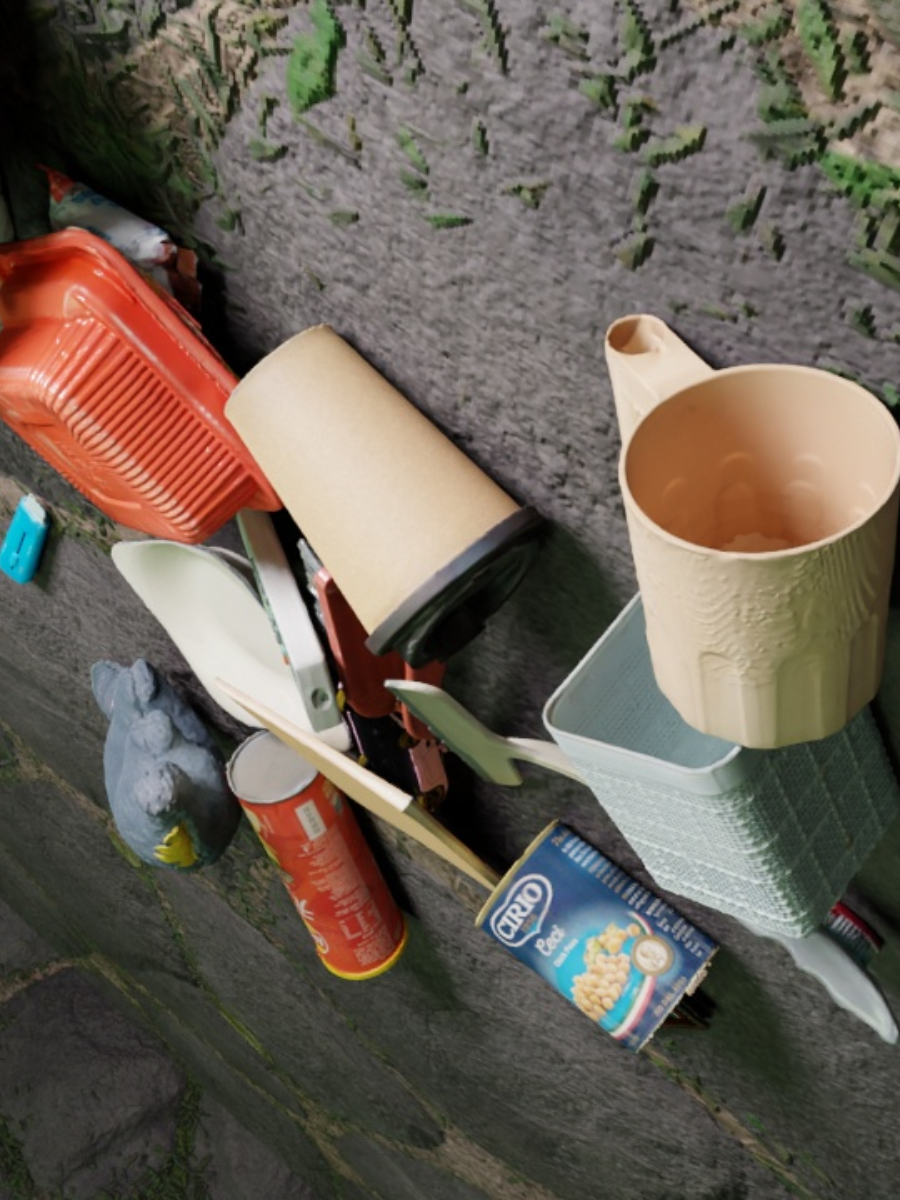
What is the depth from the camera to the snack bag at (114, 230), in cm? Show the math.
Edges: (49, 193), (200, 285)
Real span across the view ≈ 8.4 cm
Span in the image = √((200 − 49)² + (285 − 193)²) = 177 px
Focal length ≈ 1530 px
Depth = focal length × real span ÷ span in the image = 1530 × 8.4 ÷ 177 = 72.6 cm
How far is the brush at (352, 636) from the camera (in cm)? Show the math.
Edges: (297, 545), (442, 676)
Real span across the view ≈ 9.8 cm
Span in the image = √((442 − 297)² + (676 − 545)²) = 195 px
Depth = focal length × real span ÷ span in the image = 1530 × 9.8 ÷ 195 = 76.9 cm
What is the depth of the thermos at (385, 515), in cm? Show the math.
Edges: (236, 385), (492, 615)
Real span across the view ≈ 14.8 cm
Span in the image = √((492 − 236)² + (615 − 385)²) = 344 px
Depth = focal length × real span ÷ span in the image = 1530 × 14.8 ÷ 344 = 65.8 cm
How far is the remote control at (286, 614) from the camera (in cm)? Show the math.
Edges: (250, 510), (338, 746)
Real span across the view ≈ 13.4 cm
Span in the image = √((338 − 250)² + (746 − 510)²) = 252 px
Depth = focal length × real span ÷ span in the image = 1530 × 13.4 ÷ 252 = 81.4 cm
